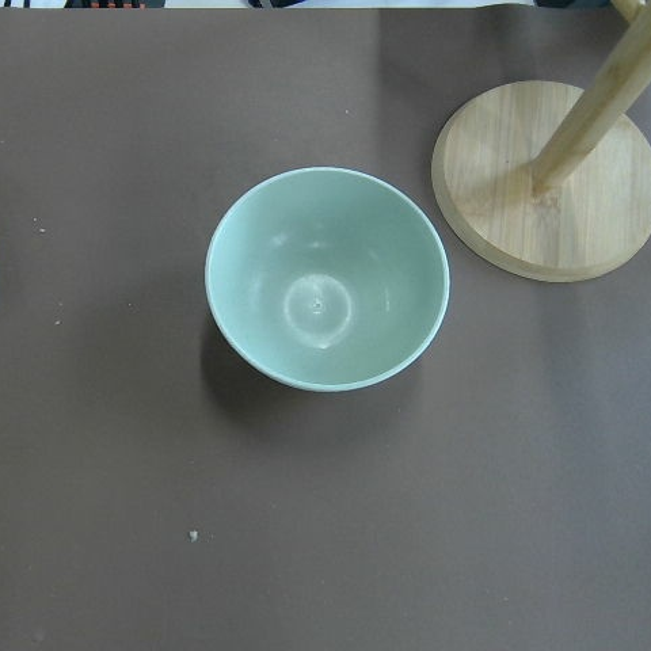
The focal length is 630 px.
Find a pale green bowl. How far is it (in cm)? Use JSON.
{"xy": [327, 274], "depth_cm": 39.2}
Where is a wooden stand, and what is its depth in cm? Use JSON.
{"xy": [548, 179], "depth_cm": 40.3}
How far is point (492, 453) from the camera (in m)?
0.368
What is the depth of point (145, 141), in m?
0.442
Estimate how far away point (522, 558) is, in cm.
34.9
